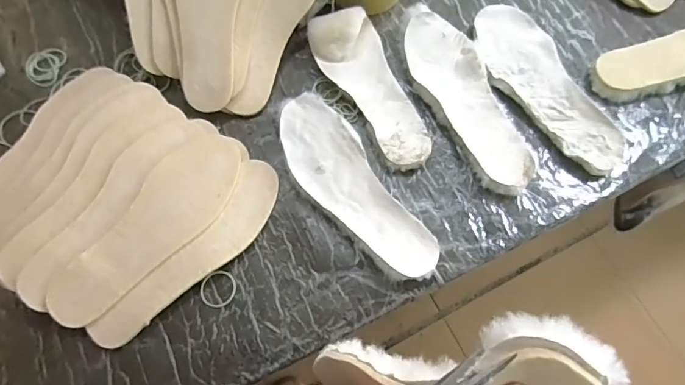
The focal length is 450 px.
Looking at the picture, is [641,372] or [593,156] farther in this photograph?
[641,372]

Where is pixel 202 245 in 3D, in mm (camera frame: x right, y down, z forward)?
(-166, 62, 536)

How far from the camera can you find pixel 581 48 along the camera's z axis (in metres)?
0.64

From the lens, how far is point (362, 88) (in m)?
0.60

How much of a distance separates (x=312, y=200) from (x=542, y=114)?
314 millimetres

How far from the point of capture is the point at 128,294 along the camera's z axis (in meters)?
0.52

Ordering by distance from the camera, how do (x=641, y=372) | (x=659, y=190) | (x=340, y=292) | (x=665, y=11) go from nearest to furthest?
1. (x=340, y=292)
2. (x=665, y=11)
3. (x=659, y=190)
4. (x=641, y=372)

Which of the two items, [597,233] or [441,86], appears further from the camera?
[597,233]

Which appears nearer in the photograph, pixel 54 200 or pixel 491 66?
pixel 54 200

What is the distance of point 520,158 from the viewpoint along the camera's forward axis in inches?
21.95

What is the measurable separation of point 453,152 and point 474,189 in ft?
0.18

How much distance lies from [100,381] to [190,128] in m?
0.31

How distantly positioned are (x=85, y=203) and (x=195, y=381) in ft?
0.80

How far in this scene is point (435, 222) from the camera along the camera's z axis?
552 mm

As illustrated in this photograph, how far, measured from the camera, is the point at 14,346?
0.51 meters

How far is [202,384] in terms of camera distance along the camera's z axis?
1.611ft

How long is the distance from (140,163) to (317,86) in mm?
250

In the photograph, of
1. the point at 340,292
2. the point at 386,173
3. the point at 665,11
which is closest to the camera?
the point at 340,292

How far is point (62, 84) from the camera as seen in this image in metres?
0.64

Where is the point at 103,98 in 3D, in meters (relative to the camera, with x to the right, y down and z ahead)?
(-0.305, -0.120, 0.581)

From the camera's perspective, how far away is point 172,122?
57.7 centimetres

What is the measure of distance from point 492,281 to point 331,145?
0.91 metres

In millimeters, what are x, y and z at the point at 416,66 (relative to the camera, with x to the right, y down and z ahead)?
(101, -172, 620)
